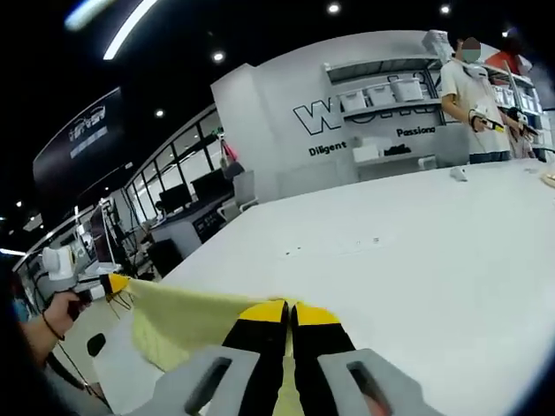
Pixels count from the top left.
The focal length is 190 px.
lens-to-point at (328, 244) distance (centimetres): 46
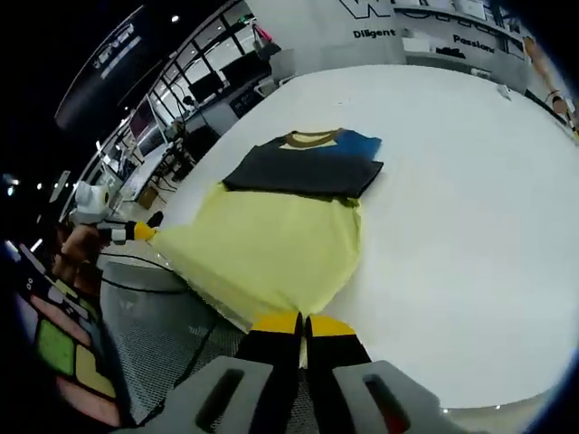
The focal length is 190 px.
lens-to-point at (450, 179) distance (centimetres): 22
